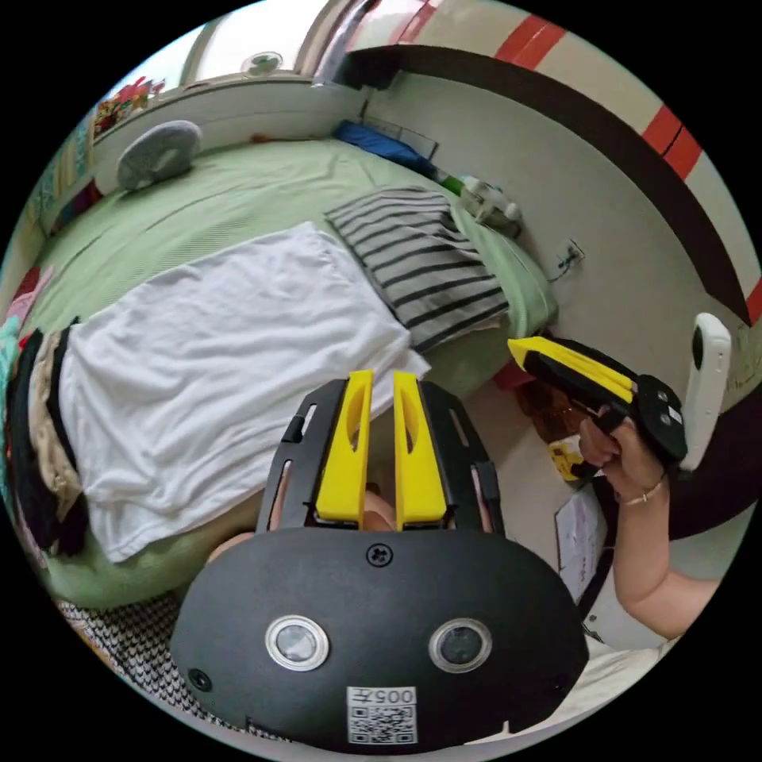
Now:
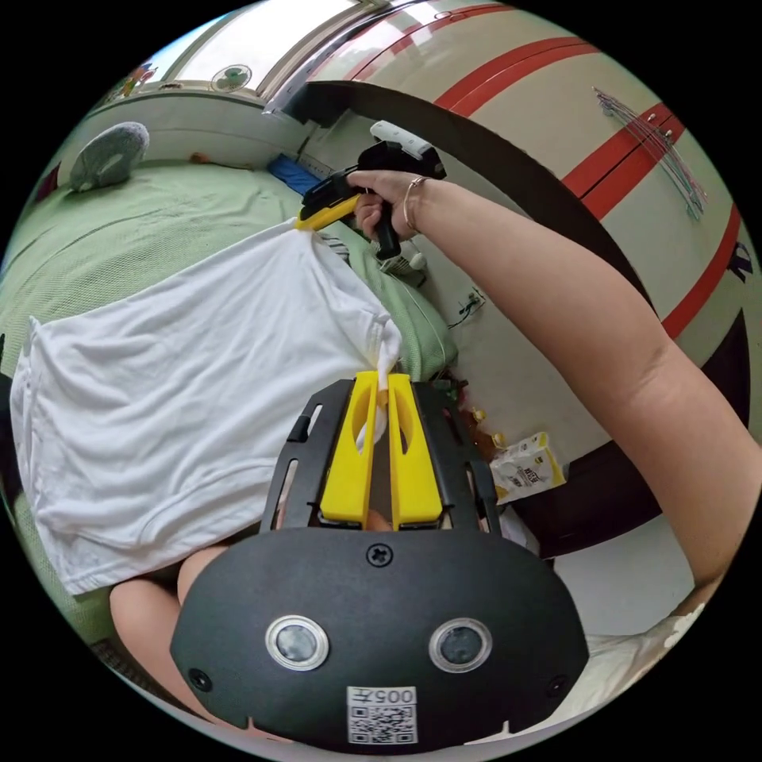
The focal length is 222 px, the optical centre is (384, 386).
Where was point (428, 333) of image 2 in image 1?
[530, 286]
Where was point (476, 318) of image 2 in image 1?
[576, 273]
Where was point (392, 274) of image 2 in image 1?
[488, 225]
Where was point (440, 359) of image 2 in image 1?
[543, 314]
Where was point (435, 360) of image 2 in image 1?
[538, 314]
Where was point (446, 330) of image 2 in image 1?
[547, 284]
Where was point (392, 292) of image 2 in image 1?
[492, 243]
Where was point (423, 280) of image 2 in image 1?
[518, 232]
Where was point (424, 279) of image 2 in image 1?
[519, 230]
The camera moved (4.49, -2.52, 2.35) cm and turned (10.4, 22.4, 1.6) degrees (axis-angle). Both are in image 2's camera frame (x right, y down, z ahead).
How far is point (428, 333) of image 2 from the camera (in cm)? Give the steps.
Same point in image 1: (530, 286)
Lens distortion: too large to triangulate
Estimated depth ~ 73.7 cm
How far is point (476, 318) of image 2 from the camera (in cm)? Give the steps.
Same point in image 1: (576, 273)
Lens distortion: too large to triangulate
Estimated depth ~ 98.1 cm
